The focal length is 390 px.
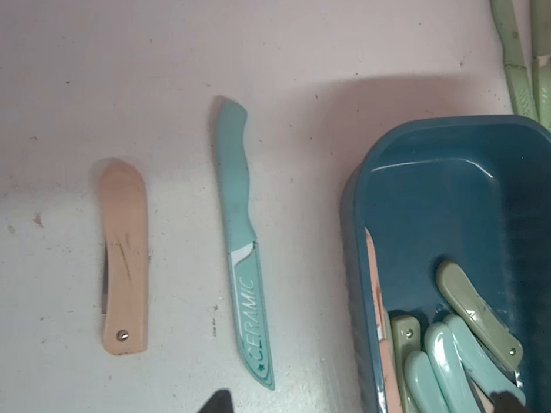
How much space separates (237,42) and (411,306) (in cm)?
20.6

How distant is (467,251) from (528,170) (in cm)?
7.1

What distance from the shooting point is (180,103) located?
257mm

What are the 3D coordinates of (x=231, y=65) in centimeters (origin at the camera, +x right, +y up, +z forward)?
(-2.5, 8.6, 26.3)

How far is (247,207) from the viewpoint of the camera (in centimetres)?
25.6

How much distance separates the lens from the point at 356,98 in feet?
0.903

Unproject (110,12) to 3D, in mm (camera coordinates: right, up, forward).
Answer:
(-93, 107, 253)

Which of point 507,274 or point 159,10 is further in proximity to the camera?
point 507,274

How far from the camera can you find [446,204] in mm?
277

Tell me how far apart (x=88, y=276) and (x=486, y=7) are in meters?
0.341

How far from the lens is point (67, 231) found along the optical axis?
0.806ft

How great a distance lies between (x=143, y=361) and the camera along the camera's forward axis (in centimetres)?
24.9

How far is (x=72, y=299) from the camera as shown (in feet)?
0.803

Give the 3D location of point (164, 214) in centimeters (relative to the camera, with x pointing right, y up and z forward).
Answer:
(-6.2, -0.4, 25.4)

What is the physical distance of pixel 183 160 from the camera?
25.6 centimetres

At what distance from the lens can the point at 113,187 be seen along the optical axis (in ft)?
0.811

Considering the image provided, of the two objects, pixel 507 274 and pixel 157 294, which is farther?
pixel 507 274

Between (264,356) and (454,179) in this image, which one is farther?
(454,179)

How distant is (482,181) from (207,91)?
0.683 feet

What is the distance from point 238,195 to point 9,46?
5.53 inches

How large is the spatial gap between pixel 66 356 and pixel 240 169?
0.433ft
